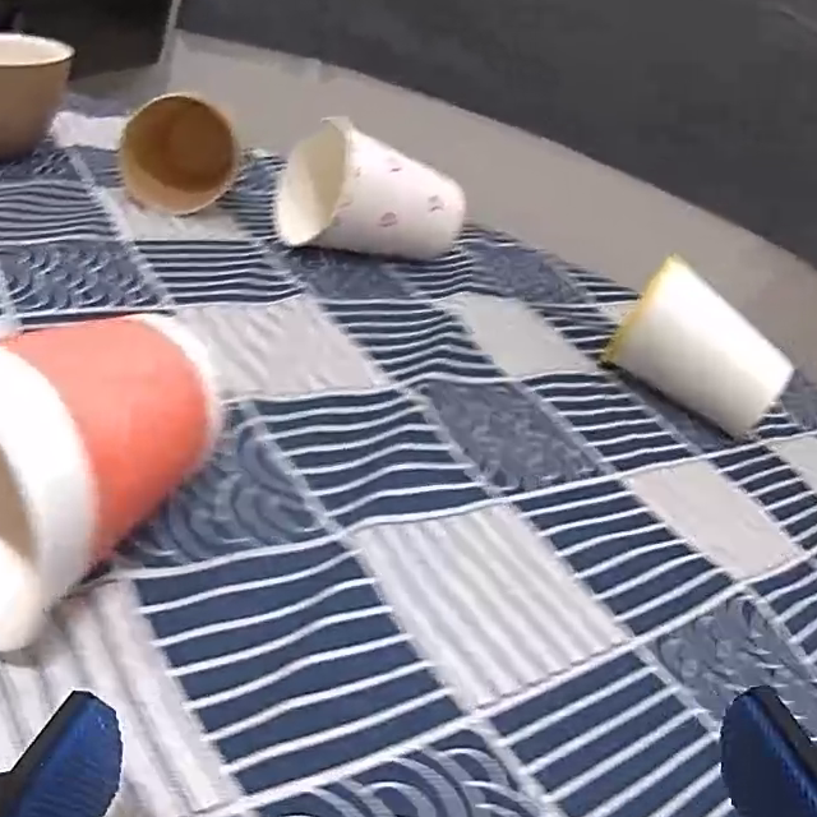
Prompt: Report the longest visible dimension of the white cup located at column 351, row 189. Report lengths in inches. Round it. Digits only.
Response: 4

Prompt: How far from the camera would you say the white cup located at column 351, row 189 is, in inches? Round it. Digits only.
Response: 15

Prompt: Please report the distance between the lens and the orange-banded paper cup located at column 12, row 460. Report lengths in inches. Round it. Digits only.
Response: 6

